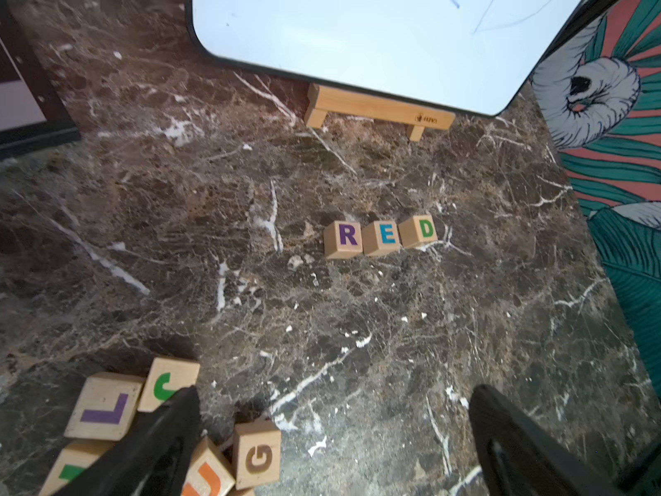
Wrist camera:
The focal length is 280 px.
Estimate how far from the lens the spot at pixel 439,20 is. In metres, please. roughly 0.283 m
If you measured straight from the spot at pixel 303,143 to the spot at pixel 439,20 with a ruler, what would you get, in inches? roughly 7.3 in
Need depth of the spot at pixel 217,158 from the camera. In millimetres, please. roughly 269 mm
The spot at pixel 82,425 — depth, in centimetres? roughly 16.4 cm
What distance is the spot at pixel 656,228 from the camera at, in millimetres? roughly 518 mm
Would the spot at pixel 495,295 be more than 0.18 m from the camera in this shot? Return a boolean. true
